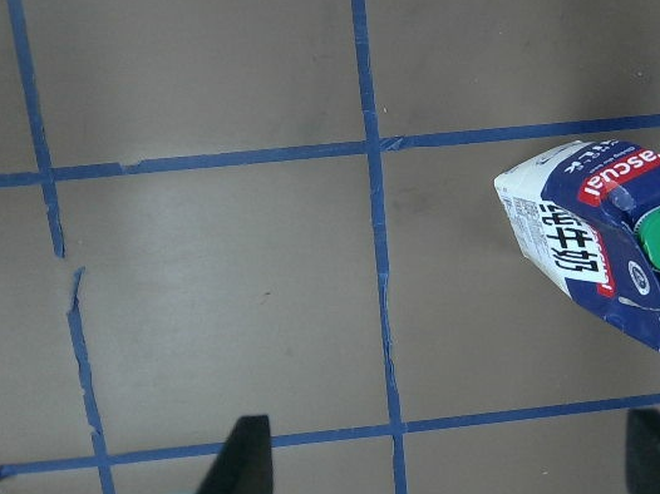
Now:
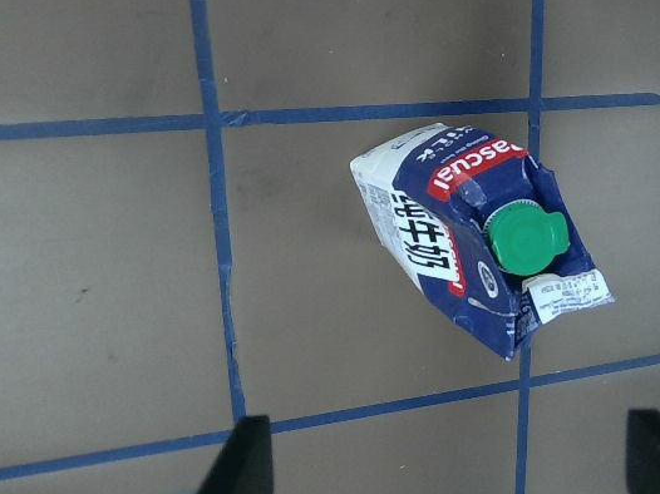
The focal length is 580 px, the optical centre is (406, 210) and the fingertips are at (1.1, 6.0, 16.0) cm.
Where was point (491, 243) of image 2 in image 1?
[642, 244]
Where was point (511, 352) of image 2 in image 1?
out of view
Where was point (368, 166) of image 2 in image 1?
[513, 181]
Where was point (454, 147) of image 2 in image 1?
[602, 158]
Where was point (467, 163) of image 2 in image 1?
[616, 172]
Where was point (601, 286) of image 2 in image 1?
out of view
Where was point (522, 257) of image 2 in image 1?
out of view
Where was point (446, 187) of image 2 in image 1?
[596, 194]
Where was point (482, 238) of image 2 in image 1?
[633, 239]
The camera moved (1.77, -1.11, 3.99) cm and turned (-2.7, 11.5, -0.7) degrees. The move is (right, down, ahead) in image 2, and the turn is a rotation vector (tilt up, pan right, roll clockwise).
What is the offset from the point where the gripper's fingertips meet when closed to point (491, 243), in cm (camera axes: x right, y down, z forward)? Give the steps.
In image 1: (642, 244)
Lens distortion: small
Corrected for the turn = (642, 244) rotated by (2.7, -11.5, 0.7) degrees = (514, 217)
Parallax in y = 217 - 243 = -26 px
Pixels from centre = 217 - 210 = 7 px
Depth = (focal length * move down - pixels from centre * move ahead) / parallax = (580 * (-1.11) - 7 * 3.99) / (-26) = (-643.8 - 27.93) / (-26) = -671.73 / (-26) = 25.8 cm
Right of the camera = (x - centre x) * depth / focal length = (491 - 406) * 25.8 / 580 = 3.8 cm
Down from the camera = (y - centre y) * depth / focal length = (243 - 210) * 25.8 / 580 = 1.5 cm
From the fingertips = (right, down, depth) - fingertips = (3.8, 1.5, 25.8) - (1.1, 6.0, 16.0) = (2.7, -4.5, 9.8) cm
Is that point where the fingertips would close? no
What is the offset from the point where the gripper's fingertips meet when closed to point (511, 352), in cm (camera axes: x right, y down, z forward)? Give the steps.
In image 1: out of view, so can't triangulate
Depth by eye: about 25.5 cm
Right of the camera = (x - centre x) * depth / focal length = (511 - 406) * 25.5 / 580 = 4.6 cm
Down from the camera = (y - centre y) * depth / focal length = (352 - 210) * 25.5 / 580 = 6.2 cm
From the fingertips = (right, down, depth) - fingertips = (4.6, 6.2, 25.5) - (1.1, 6.0, 16.0) = (3.5, 0.2, 9.5) cm
Is that point where the fingertips would close? no
